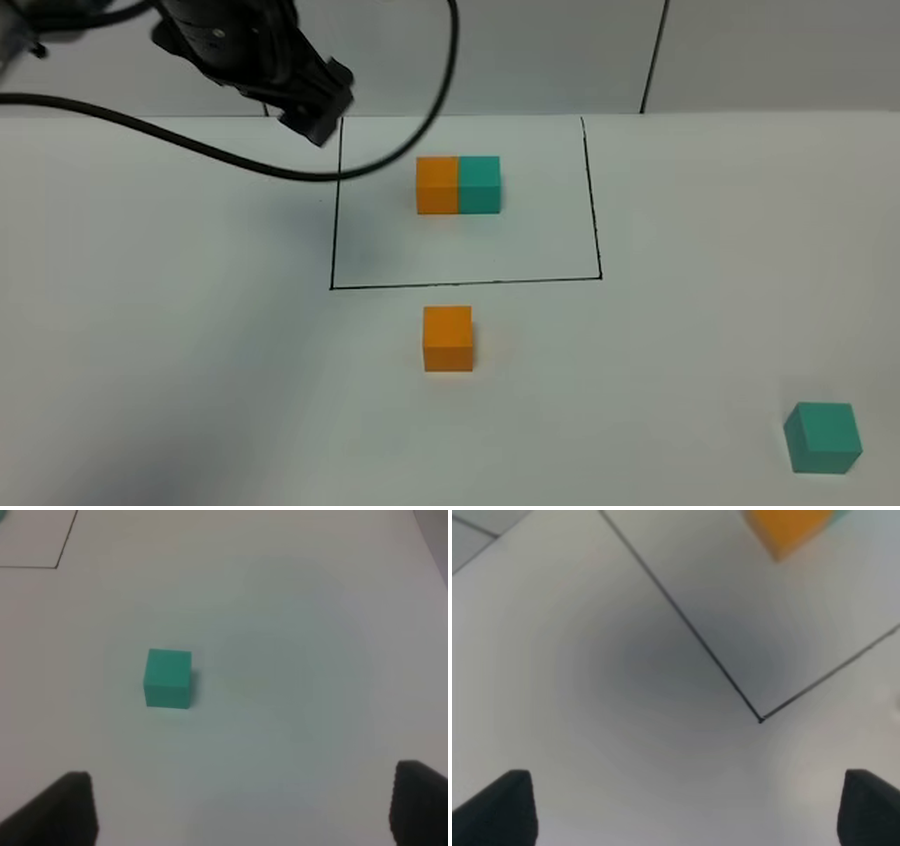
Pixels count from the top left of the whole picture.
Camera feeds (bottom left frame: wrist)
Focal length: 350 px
To line the gripper up with the teal cube at x=168, y=678, it needs to move 0.052m to the left.
The forward distance from the fingertips along the gripper's pointing direction to the teal cube at x=168, y=678 is 0.210m.
